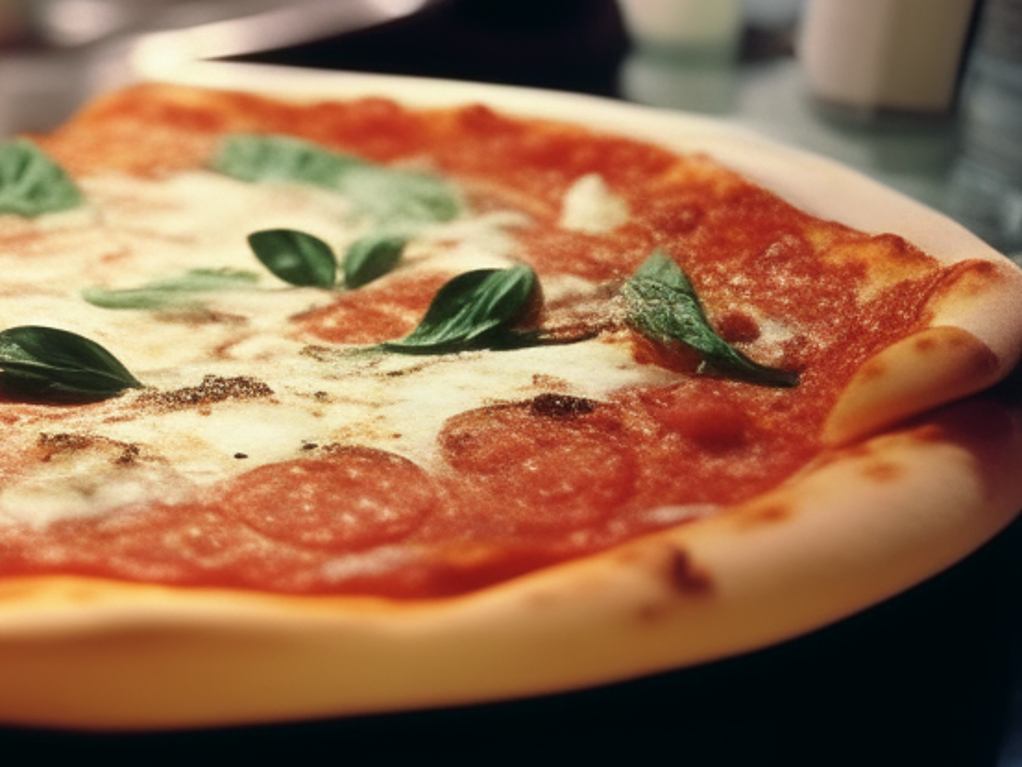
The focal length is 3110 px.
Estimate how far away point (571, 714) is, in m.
0.523
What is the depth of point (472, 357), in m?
0.614
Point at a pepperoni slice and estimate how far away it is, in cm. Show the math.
Pixel: (335, 499)
Edge pixels: (224, 505), (437, 496)
Size in pixels = sqrt((437 - 224)**2 + (505 - 496)**2) = 213 px
Physical size ~ 3.8 cm
Distance from the camera = focal length * physical size / size in pixels = 3110 * 3.8 / 213 = 55.5 cm
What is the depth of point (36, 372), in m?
0.599
